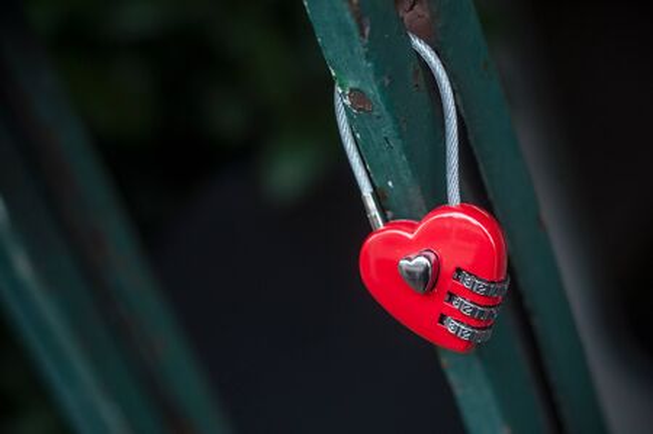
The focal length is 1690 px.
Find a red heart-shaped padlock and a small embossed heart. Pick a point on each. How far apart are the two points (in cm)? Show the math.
Red heart-shaped padlock: at (440, 273), depth ≈ 45.9 cm
Small embossed heart: at (420, 270), depth ≈ 45.7 cm
Offset across the image ≈ 0.6 cm
Depth offset = 45.9 - 45.7 = 0.2 cm
Distance = √(offset across the image² + depth offset²) = √(0.6² + 0.2²) = 0.6 cm
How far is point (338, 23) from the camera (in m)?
0.434
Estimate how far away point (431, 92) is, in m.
0.474
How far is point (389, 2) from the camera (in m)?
0.442
